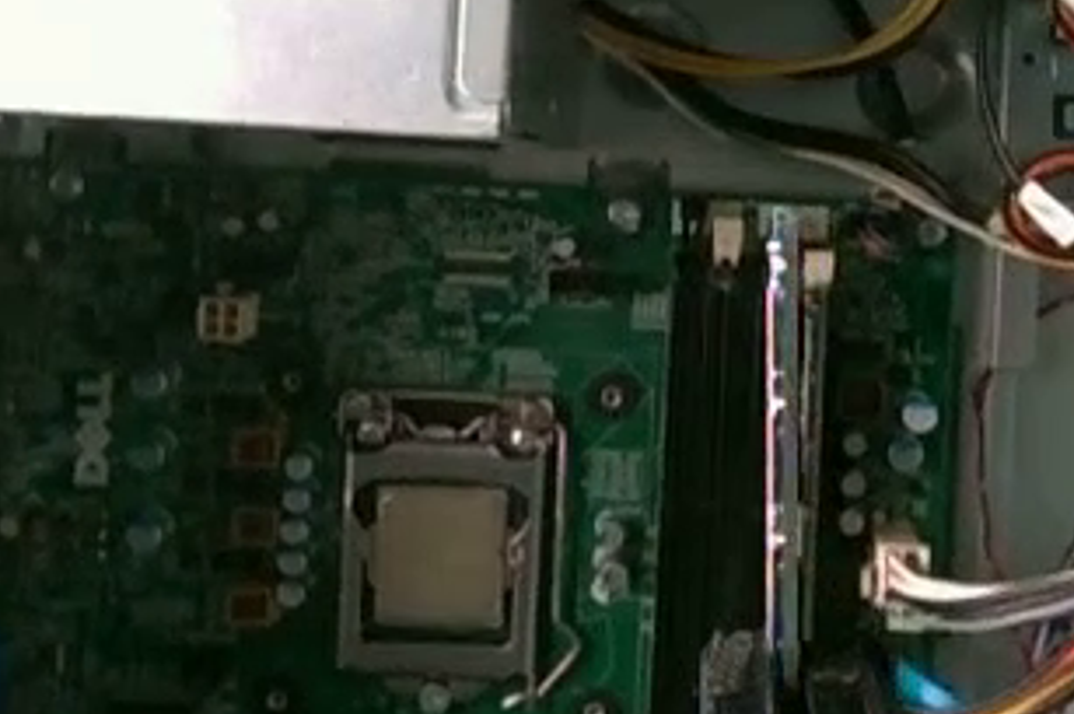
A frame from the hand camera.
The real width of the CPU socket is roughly 5 cm.
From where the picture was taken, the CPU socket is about 32 cm away.
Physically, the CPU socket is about 7 cm in length.
